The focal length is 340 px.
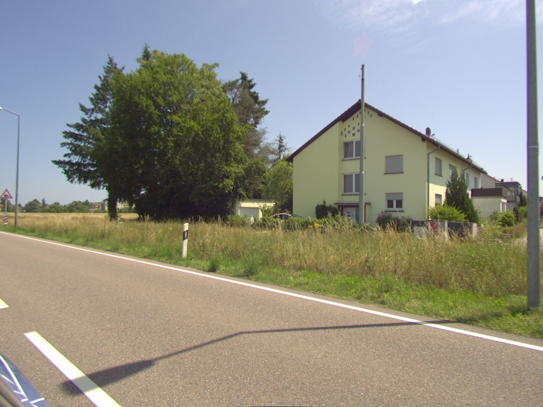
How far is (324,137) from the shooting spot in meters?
28.1

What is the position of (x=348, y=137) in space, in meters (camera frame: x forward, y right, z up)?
(27.32, 6.29, 5.23)

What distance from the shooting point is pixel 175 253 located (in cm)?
1054

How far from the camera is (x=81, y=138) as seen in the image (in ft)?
152

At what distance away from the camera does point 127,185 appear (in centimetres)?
3297

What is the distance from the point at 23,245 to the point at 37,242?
1.18 m

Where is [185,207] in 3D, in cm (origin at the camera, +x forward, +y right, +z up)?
(3368, -849, -33)

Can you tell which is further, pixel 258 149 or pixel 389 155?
pixel 258 149

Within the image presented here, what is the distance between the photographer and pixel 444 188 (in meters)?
27.1

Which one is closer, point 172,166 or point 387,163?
point 387,163

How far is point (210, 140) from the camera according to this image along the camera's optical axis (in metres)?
27.1

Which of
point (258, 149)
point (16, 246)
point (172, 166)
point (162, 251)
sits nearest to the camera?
point (162, 251)

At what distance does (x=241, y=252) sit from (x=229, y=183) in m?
18.2

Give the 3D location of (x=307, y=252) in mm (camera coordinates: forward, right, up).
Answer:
(8491, 911, -1190)

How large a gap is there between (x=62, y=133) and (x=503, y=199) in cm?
5358

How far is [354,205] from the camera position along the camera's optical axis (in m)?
25.7

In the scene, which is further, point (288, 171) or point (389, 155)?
point (288, 171)

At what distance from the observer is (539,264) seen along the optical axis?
17.5 feet

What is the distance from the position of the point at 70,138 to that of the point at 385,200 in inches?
1586

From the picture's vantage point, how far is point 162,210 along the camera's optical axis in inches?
1392

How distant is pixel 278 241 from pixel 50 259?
23.1 feet

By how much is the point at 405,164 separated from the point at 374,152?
8.52ft

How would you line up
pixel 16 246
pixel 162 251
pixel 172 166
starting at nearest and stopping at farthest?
pixel 162 251, pixel 16 246, pixel 172 166
